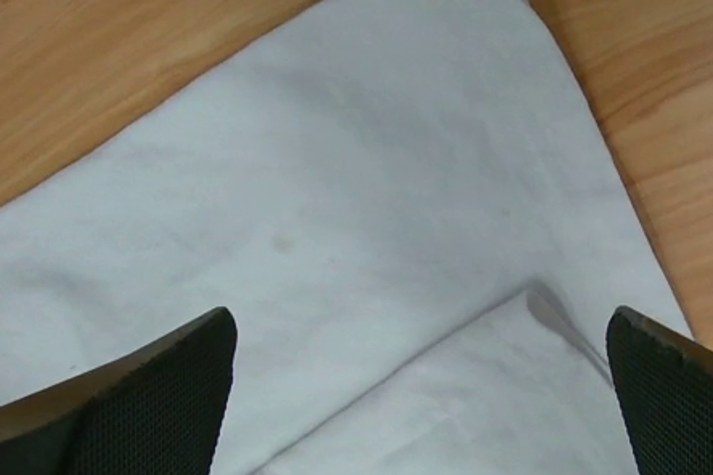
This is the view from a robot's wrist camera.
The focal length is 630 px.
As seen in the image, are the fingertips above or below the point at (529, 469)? above
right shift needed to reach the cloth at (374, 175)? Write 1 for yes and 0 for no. 0
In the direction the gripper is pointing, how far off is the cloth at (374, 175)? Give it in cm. approx. 10.2 centimeters
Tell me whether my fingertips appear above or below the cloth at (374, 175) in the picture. below
